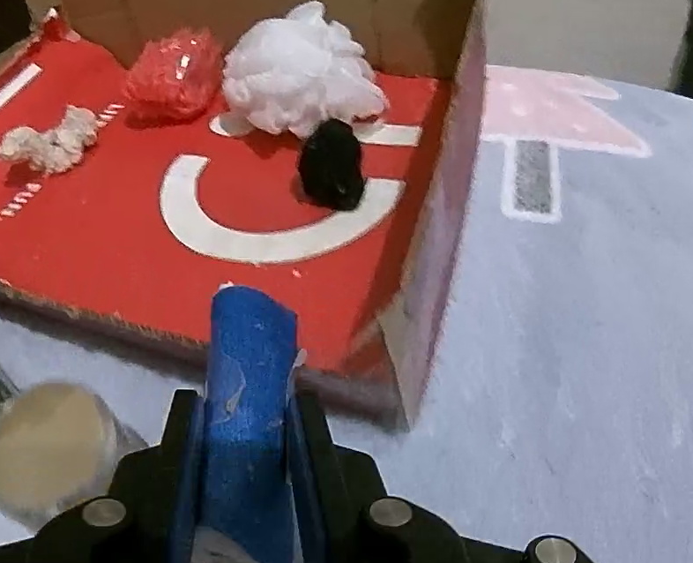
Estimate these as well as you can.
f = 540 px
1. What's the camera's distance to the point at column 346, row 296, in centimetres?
23.1 cm
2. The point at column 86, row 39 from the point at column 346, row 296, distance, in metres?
0.358 m
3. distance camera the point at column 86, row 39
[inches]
16.0 in
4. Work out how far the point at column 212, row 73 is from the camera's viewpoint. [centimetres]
34.8 cm
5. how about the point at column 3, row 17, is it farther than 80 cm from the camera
yes
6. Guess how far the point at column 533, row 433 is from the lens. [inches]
7.3 in
